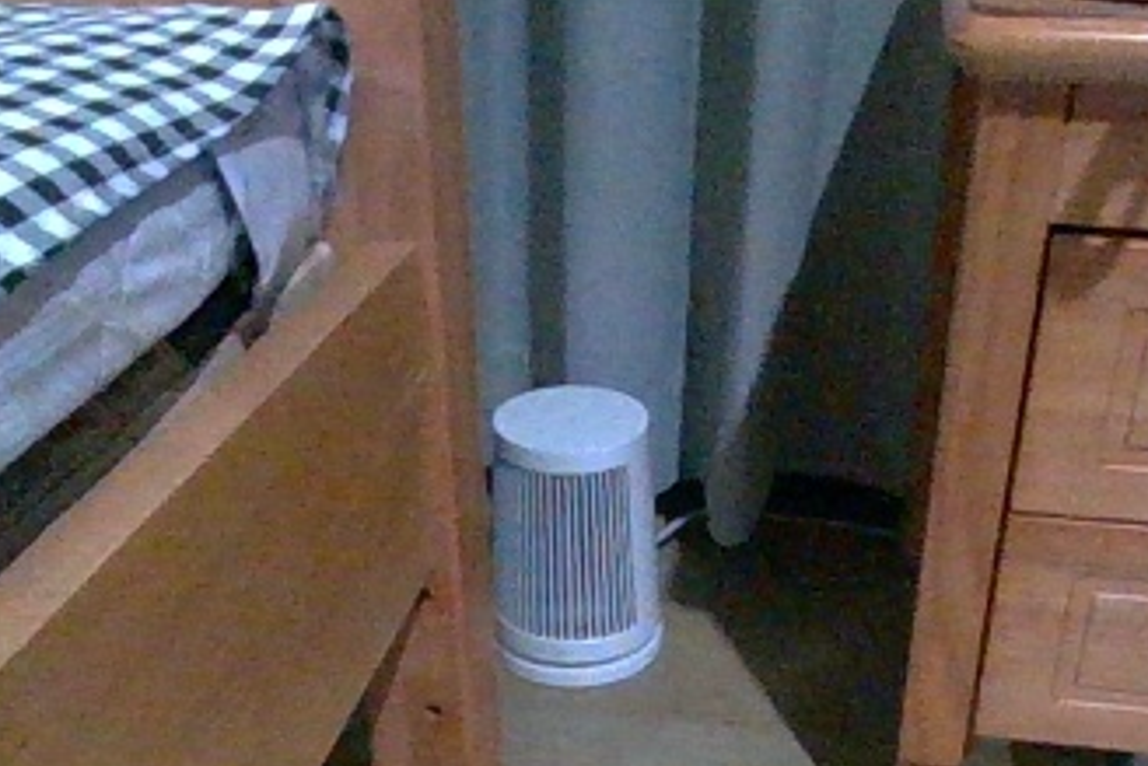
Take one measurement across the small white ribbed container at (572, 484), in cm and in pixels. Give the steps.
Real size ~ 20.9 cm
Opposite edges: (568, 386), (582, 683)
Size in the image = sqrt((582 - 568)**2 + (683 - 386)**2) = 297 px
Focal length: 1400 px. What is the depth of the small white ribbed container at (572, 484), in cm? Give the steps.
Distance from the camera = focal length * real size / size in the image = 1400 * 20.9 / 297 = 98.5 cm
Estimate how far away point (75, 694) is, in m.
0.356
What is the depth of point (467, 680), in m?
0.744
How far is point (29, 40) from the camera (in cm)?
48.5
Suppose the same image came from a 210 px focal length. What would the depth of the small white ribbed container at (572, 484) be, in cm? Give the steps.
Distance from the camera = focal length * real size / size in the image = 210 * 20.9 / 297 = 14.8 cm
